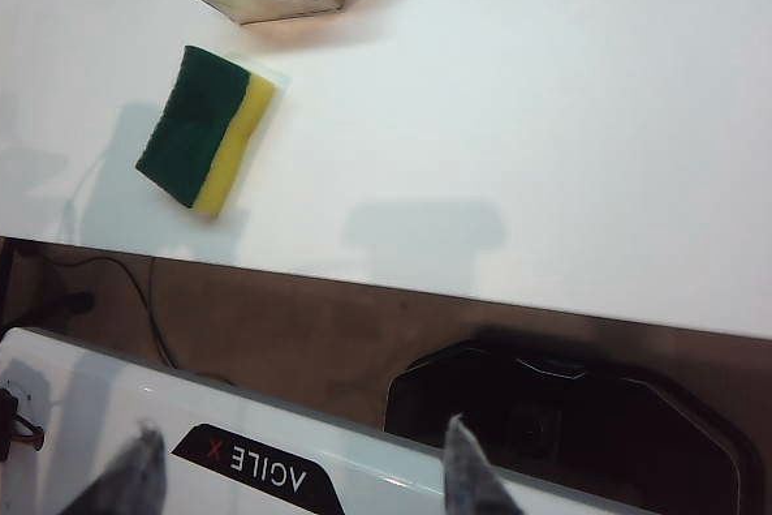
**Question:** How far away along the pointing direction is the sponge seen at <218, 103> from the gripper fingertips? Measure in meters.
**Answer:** 0.317m

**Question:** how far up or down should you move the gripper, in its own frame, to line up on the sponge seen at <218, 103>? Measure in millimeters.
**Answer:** 74mm down

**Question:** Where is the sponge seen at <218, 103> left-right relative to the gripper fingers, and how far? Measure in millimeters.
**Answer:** 97mm to the left

